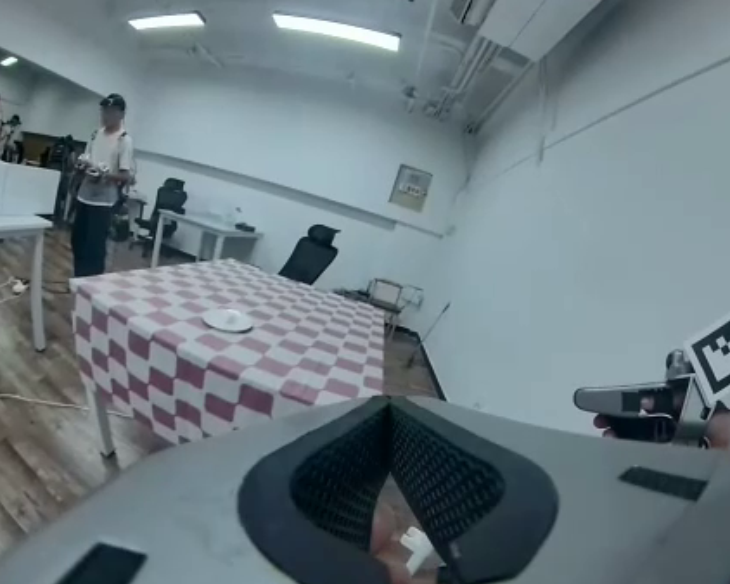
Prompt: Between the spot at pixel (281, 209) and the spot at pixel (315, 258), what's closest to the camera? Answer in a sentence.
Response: The spot at pixel (315, 258) is in front.

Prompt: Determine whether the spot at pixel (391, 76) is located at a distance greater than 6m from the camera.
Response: No.

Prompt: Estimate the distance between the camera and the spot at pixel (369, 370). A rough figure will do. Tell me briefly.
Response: Looks like 0.8m.

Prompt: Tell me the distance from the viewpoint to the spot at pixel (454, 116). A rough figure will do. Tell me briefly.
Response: 2.9m.

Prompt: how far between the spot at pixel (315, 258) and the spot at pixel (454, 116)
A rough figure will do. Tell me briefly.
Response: Just about 2.7m.

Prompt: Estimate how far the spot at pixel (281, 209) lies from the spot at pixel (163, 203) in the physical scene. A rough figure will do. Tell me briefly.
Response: Looks like 1.6m.

